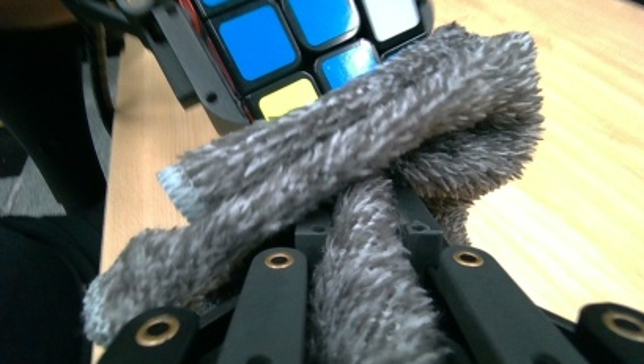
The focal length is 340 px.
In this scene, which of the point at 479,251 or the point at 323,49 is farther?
the point at 323,49

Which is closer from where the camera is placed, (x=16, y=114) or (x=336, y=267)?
(x=336, y=267)

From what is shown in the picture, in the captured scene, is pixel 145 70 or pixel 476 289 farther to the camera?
pixel 145 70

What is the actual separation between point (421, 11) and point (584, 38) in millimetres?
327

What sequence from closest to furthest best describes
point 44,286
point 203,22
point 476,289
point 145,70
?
1. point 476,289
2. point 203,22
3. point 44,286
4. point 145,70

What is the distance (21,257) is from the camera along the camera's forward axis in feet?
0.72

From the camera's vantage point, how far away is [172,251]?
77 millimetres

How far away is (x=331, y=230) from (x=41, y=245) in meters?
0.26

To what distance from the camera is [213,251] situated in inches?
3.06

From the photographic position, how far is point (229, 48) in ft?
0.42

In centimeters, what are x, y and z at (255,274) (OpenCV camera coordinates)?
(-1.3, 1.8, 6.6)

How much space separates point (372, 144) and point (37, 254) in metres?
0.26

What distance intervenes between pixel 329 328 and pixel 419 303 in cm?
1.7

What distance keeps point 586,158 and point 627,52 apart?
0.631 ft

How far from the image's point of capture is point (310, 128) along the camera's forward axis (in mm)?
81

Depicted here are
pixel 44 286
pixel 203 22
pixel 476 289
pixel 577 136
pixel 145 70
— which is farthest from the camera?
pixel 145 70

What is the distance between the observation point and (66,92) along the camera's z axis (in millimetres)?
329

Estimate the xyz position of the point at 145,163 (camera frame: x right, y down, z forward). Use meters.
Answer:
(-0.120, -0.013, 0.233)

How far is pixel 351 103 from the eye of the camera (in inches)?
3.22

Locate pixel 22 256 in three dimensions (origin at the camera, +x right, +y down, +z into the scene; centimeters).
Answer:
(-19.3, 4.8, 22.1)

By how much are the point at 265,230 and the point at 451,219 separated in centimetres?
6.1

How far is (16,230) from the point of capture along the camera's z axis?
0.25 meters

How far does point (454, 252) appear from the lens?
7.3 cm
